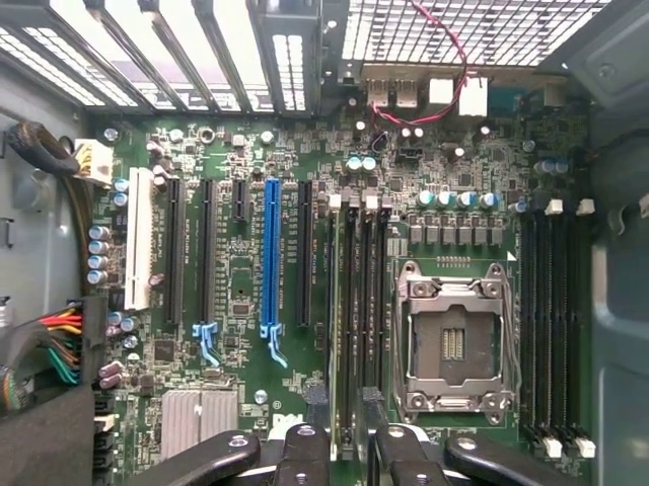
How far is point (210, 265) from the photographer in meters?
0.25

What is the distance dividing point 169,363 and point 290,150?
0.16 metres

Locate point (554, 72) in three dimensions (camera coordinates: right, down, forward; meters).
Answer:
(0.135, -0.103, 0.232)

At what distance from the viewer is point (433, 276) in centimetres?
25.8

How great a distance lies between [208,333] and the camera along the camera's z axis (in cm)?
24.2

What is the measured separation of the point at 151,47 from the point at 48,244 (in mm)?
128

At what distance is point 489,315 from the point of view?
256 millimetres

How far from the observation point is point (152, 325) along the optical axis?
254 mm

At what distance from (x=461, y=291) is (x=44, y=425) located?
0.24 metres

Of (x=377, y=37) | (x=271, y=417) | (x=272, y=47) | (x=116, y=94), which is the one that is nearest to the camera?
(x=272, y=47)

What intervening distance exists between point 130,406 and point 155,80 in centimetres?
19.8

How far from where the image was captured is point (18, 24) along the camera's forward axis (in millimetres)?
161

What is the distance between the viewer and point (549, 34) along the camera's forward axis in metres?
0.20

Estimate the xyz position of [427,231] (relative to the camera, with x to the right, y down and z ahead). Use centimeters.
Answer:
(6.6, -1.0, 25.4)

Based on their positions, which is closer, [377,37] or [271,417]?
[377,37]

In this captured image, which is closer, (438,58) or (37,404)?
(37,404)

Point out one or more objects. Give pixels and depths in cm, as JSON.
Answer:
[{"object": "empty processor socket", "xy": [451, 344], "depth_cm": 25.5}, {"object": "motherboard", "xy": [233, 254], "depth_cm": 25.7}]

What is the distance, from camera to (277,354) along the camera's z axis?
9.88 inches
